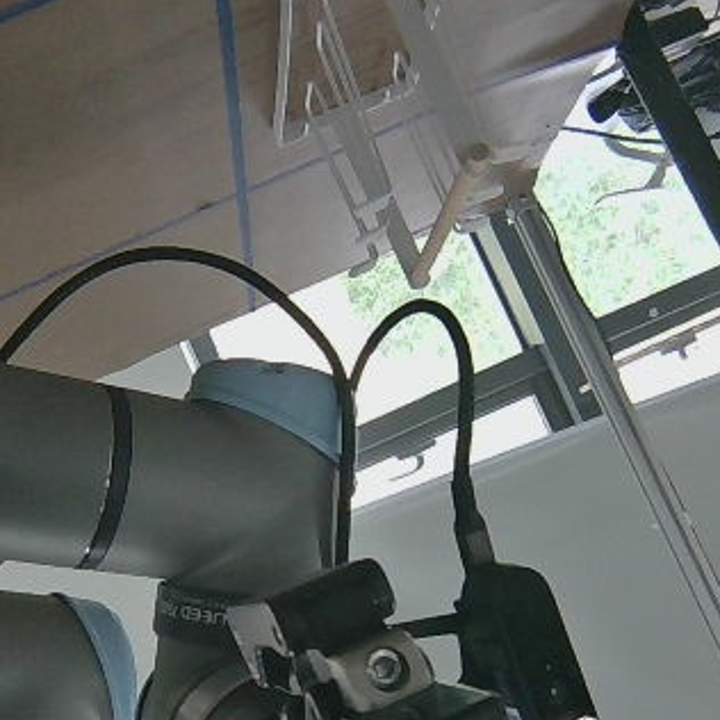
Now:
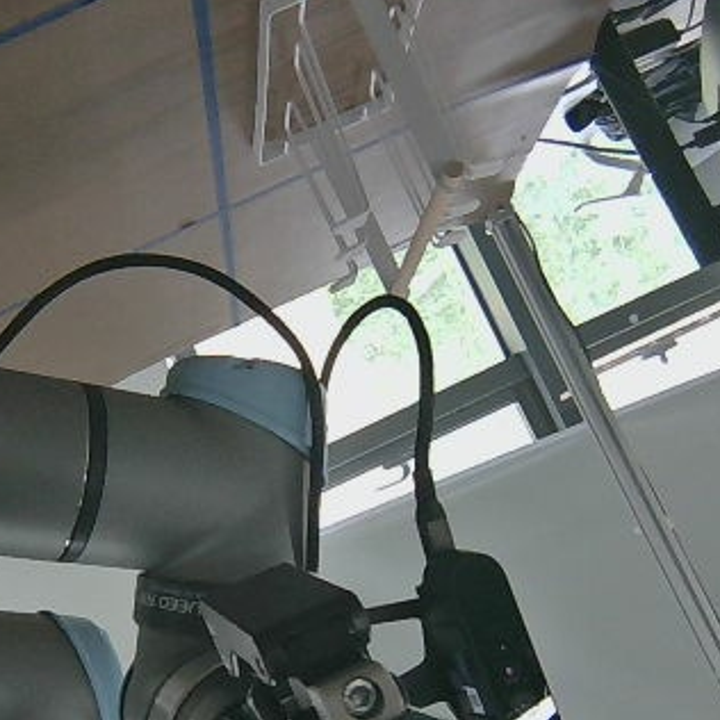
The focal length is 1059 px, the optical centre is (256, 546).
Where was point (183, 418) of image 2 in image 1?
moved
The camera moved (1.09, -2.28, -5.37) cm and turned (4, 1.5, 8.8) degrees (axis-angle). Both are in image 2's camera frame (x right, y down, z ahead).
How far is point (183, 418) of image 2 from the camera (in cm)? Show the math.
Match in image 1: it moved, so can't triangulate
Depth by eye ≈ 47.0 cm
